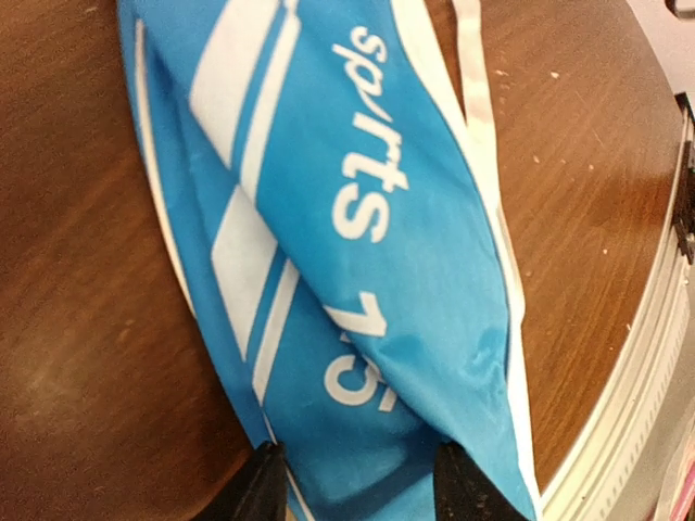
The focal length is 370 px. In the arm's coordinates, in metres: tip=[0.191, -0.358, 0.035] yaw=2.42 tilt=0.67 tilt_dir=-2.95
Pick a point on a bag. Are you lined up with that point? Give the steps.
Bag: at (369, 217)
Spot straight below the gripper: (355, 456)
Offset right in the image ≈ 0.002 m
Offset up in the image ≈ 0.069 m
Image right, in the arm's axes = (cos(yaw), sin(yaw)) = (cos(2.42), sin(2.42)) = (-0.751, 0.661)
Image up, in the arm's axes = (-sin(yaw), cos(yaw)) = (-0.661, -0.751)
Move = offset right × image right + offset up × image up = 0.002 × (-0.751, 0.661) + 0.069 × (-0.661, -0.751) = (-0.047, -0.050) m
New position = tip + move = (0.191, -0.358) + (-0.047, -0.050) = (0.144, -0.408) m
Distance to move = √((-0.047)² + (-0.050)²) = 0.069 m
Lined up (within 0.02 m)? 0.069 ≥ 0.02, so no
